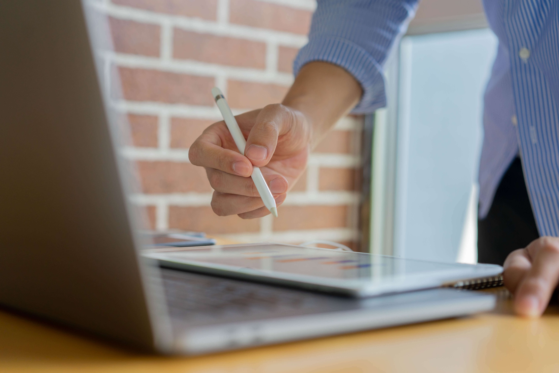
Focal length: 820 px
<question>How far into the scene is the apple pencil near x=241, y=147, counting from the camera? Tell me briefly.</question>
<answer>About 0.683 metres from the camera.</answer>
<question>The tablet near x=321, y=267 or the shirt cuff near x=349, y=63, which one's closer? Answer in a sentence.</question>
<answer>The tablet is closest.</answer>
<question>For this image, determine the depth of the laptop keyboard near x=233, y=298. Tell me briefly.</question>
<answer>Close to 0.453 metres.</answer>
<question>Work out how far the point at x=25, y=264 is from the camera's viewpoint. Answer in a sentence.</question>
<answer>The depth is 0.448 metres.</answer>
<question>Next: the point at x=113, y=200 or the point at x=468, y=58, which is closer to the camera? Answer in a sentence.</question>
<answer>The point at x=113, y=200 is closest.</answer>
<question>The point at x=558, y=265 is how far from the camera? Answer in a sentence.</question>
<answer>I'd estimate 0.500 metres.</answer>
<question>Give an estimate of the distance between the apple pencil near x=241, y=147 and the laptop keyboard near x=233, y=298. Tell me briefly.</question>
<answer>Looks like 0.248 metres.</answer>
